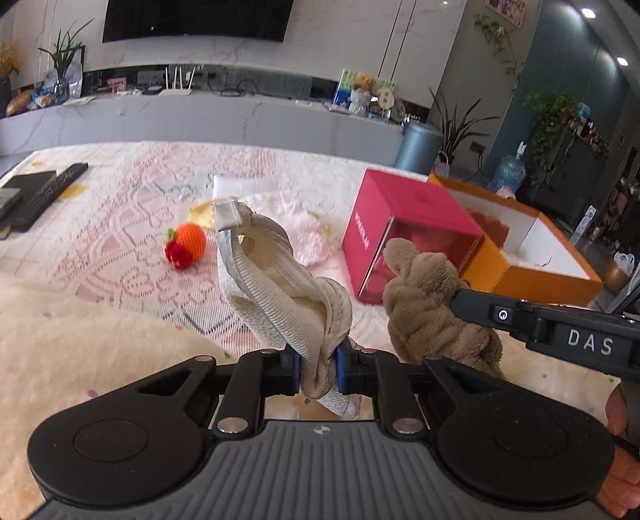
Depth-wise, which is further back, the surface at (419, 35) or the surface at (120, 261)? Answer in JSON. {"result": "surface at (419, 35)"}
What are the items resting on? They are on a table covered with a pale, pink-patterned cloth.
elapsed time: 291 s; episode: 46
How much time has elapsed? The elapsed time is 291 s.
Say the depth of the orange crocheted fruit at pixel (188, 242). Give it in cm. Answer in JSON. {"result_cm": 31}
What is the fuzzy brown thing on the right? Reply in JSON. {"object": "plush toy"}
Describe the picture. A black gripper holds a bunched white cloth over a patterned tablecloth, with a brown plush toy, boxes and a small knitted orange-and-red item nearby, and a TV and plants in the background.
